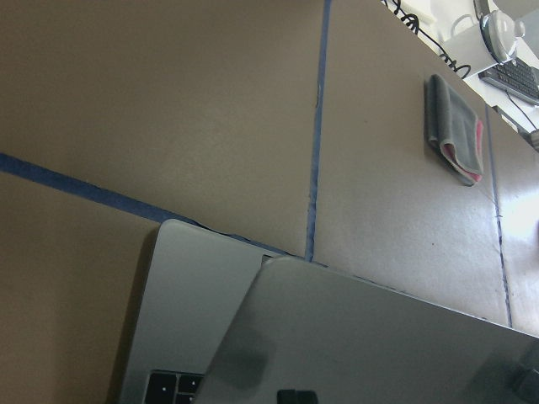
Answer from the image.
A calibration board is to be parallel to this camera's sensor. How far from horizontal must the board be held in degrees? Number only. 42
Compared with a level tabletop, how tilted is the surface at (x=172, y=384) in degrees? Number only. 2
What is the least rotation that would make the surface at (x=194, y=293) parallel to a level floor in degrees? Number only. 0
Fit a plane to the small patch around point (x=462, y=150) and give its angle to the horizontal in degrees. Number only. 7
